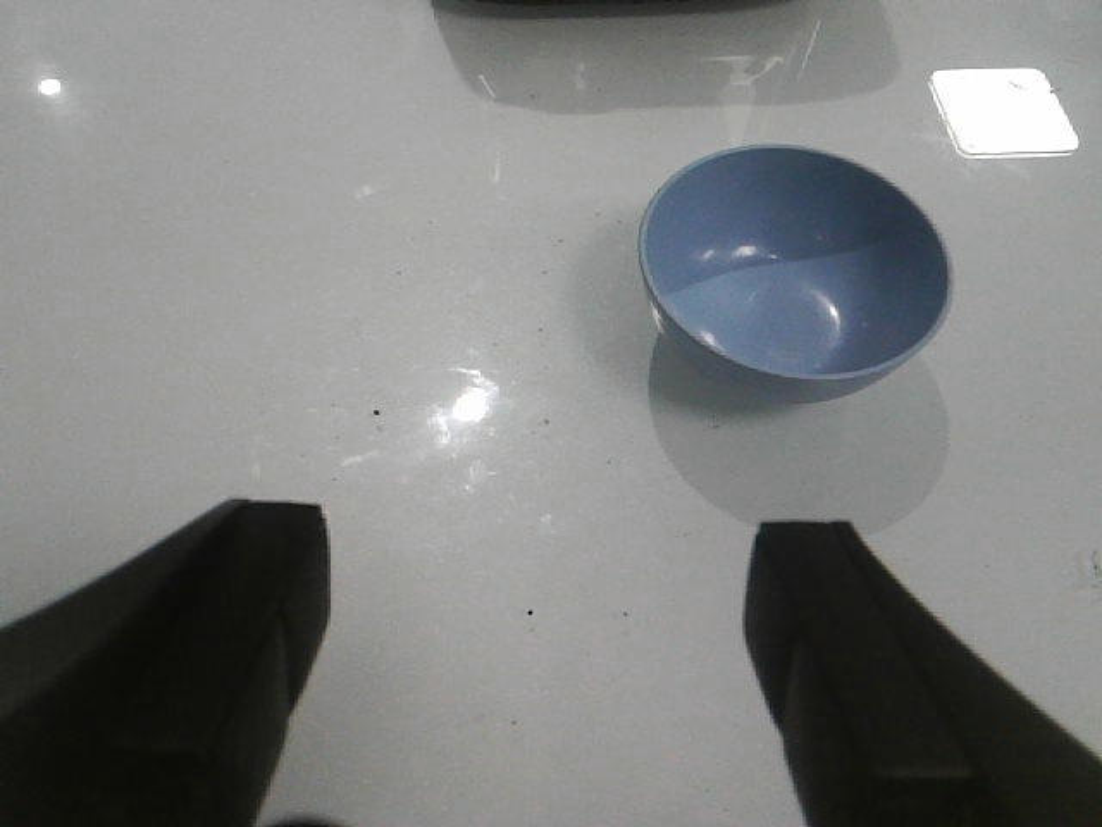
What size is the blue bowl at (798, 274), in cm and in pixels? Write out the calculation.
Physical size ≈ 13.2 cm
Opposite edges: (642, 221), (940, 323)
Apparent size = √((940 - 642)² + (323 - 221)²) = 315 px
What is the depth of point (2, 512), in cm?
35.7
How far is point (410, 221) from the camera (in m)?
0.451
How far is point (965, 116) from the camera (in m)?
0.504
